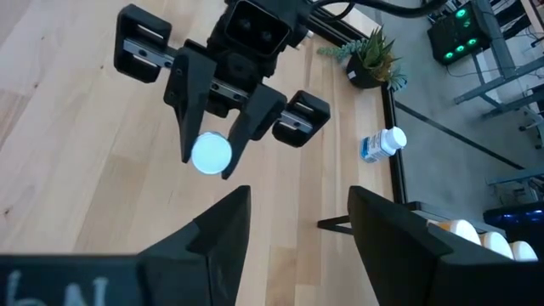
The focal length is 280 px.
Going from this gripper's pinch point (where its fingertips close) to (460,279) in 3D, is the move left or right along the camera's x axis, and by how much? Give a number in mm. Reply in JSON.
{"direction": "right", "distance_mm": 24}

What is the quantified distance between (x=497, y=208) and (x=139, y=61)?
327.4 centimetres

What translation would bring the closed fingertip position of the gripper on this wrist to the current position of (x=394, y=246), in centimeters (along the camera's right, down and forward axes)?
(2.1, 0.6, -3.8)

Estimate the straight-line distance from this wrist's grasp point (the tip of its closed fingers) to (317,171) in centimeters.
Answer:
39.7

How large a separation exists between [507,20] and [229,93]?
157.92 inches

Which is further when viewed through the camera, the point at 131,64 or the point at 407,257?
the point at 131,64

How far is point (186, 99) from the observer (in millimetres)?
216

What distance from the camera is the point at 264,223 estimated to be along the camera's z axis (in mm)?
409

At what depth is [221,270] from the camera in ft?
0.23

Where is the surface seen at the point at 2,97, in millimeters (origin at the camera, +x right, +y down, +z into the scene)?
(-298, -60, 300)

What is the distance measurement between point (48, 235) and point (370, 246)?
0.33 m

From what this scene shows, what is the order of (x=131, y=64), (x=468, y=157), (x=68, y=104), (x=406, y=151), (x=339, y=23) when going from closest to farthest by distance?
1. (x=131, y=64)
2. (x=68, y=104)
3. (x=339, y=23)
4. (x=406, y=151)
5. (x=468, y=157)

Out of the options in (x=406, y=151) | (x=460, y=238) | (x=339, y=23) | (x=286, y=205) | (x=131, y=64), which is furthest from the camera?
(x=406, y=151)

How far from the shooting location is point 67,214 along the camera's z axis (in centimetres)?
29.3

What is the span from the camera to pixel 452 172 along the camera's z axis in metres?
2.52

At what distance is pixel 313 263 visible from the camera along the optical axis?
428 mm

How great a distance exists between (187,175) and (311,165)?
0.22 m

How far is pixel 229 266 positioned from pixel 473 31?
386.7 cm

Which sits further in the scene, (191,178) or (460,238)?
(191,178)

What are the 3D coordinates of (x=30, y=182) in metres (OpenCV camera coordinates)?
(-0.256, 0.032, 0.287)

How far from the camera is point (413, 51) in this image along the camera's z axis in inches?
118.14

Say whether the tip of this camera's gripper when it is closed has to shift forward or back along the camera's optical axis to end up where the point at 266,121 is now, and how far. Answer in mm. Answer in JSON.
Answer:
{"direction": "forward", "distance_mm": 124}

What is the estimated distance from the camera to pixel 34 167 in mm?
293

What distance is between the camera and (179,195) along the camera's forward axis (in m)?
0.36

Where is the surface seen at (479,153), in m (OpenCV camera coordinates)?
(2.231, 0.015, 2.936)

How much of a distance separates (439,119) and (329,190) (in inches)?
108.64

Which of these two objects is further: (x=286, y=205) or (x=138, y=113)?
(x=286, y=205)
